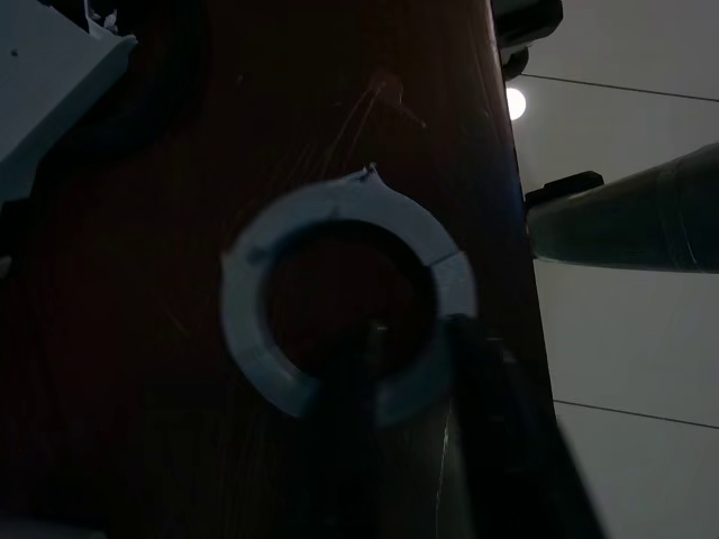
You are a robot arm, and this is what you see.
Prompt: distance camera the point at (542, 375)
Use cm. No need to be exact. Say it as you would aloud.
Response: Twelve centimetres

Prompt: Find the depth of the point at (453, 143). Use cm. No need to be exact. Say it as you would aloud.
Response: Thirteen centimetres

Prompt: How far from the camera would you say the point at (175, 477) is? Use cm. No need to be exact. Say it as you would aloud.
Response: Twelve centimetres

